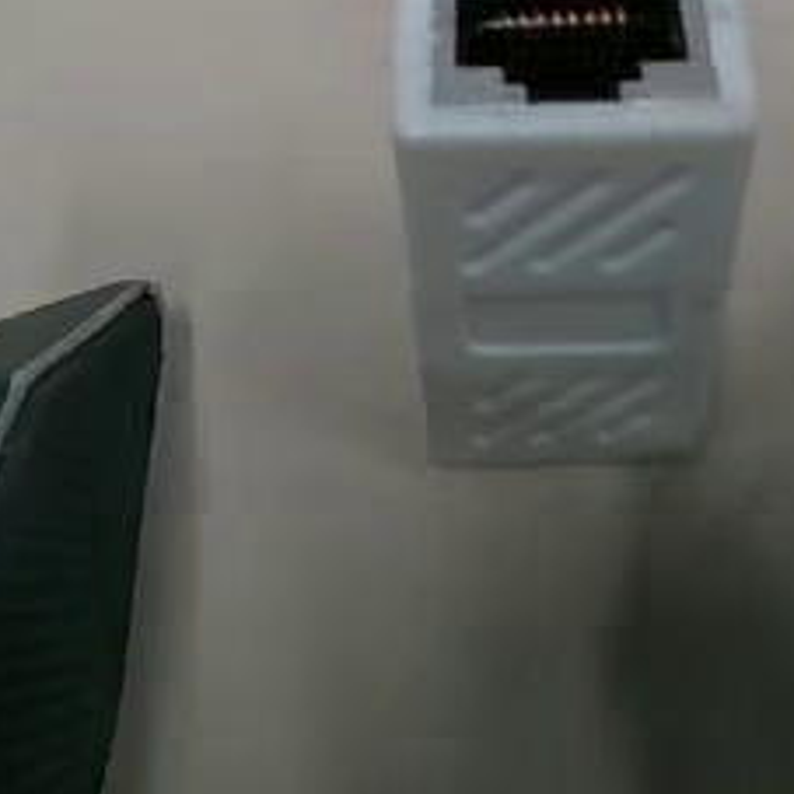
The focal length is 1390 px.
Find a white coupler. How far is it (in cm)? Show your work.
Pixel: (568, 183)
Edges: (400, 195), (743, 195)
Span in pixels = 743 - 400 = 343 px
Physical span ≈ 2.0 cm
Distance from the camera = focal length · physical span / span in pixels = 1390 · 2.0 / 343 = 8.1 cm
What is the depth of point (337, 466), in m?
0.100
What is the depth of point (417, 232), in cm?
8.3
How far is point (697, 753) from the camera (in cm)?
8.6
